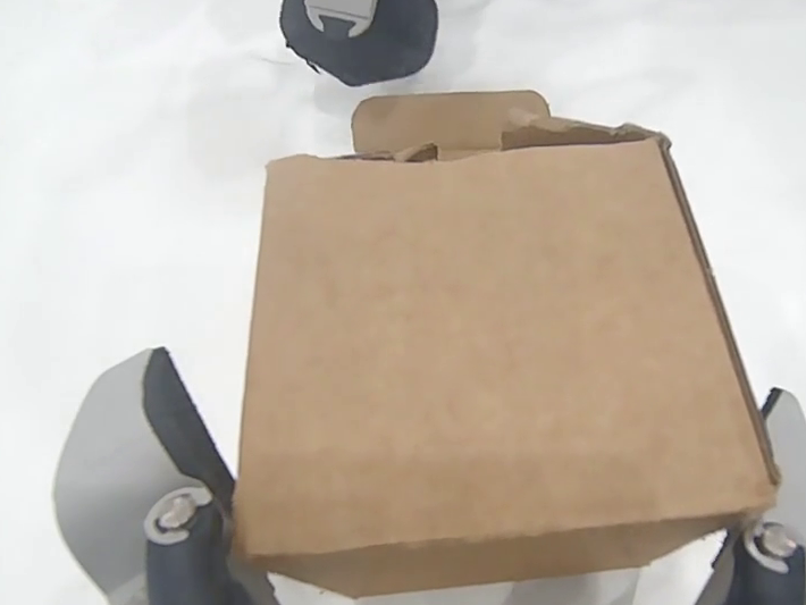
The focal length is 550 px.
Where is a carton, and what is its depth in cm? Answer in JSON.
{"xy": [478, 327], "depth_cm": 9.1}
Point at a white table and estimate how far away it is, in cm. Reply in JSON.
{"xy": [15, 236], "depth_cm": 20.5}
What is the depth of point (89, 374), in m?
0.178
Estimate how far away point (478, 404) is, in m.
0.084
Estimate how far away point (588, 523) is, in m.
0.076
